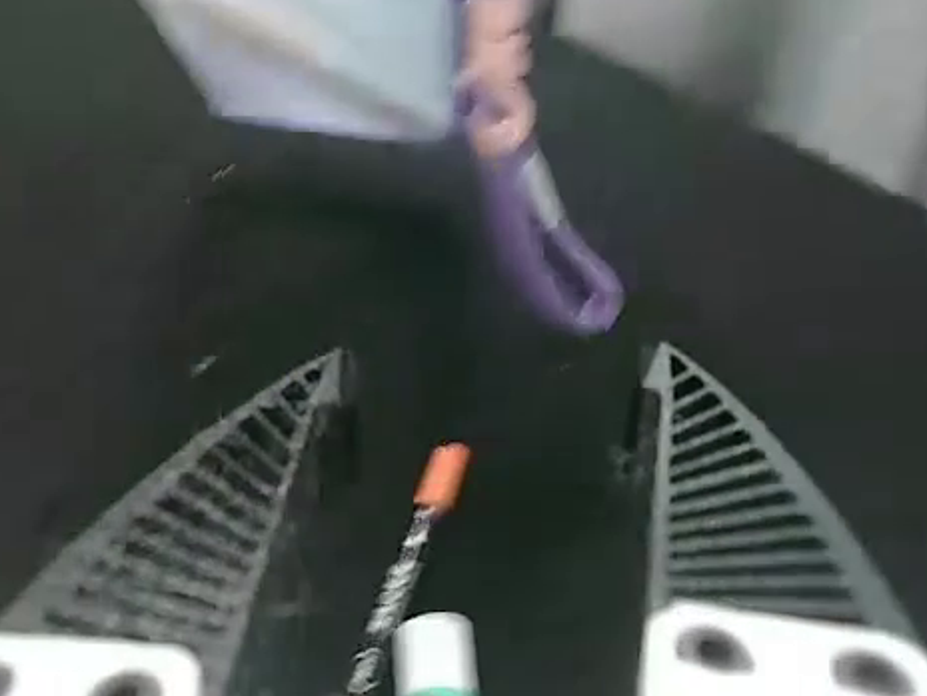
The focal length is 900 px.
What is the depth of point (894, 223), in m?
0.404
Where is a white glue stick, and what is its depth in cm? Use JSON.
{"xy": [434, 653], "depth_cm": 26.5}
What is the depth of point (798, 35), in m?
0.596
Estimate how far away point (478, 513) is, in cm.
30.2
